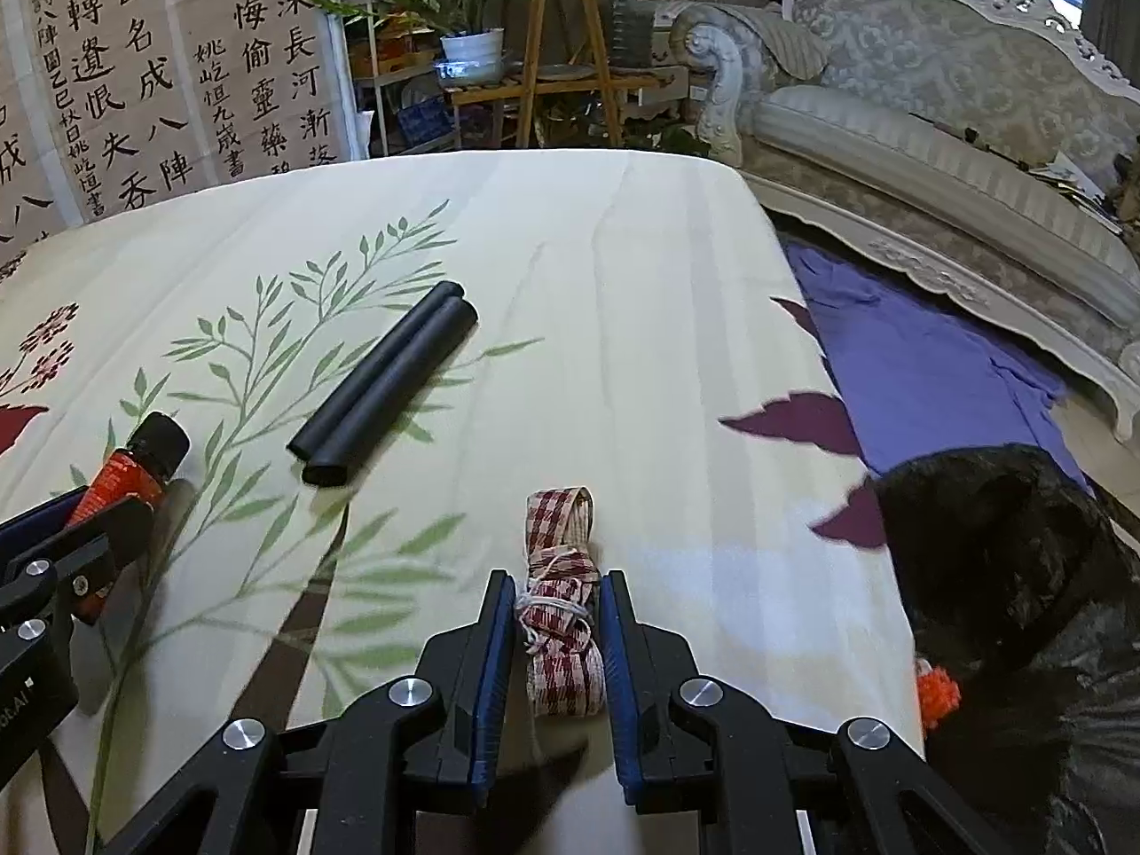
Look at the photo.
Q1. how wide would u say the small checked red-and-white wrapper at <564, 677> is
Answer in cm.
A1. 1.6 cm

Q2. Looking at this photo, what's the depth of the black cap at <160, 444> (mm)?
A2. 139 mm

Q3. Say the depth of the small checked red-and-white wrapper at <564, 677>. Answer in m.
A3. 0.106 m

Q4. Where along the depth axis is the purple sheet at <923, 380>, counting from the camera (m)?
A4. 1.082 m

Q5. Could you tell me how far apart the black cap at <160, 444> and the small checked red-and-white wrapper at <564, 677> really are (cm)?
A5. 14.0 cm

